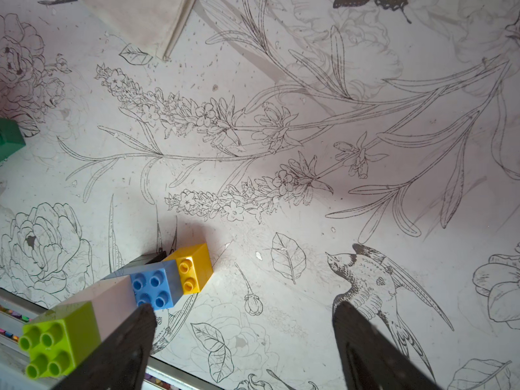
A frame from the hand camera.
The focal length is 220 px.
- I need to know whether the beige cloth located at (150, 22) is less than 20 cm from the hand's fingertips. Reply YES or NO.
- NO.
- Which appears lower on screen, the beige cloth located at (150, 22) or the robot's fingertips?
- The robot's fingertips.
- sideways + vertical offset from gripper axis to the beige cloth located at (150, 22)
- Left 9.6 cm; up 13.1 cm.
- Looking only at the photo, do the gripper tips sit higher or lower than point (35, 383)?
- Higher.
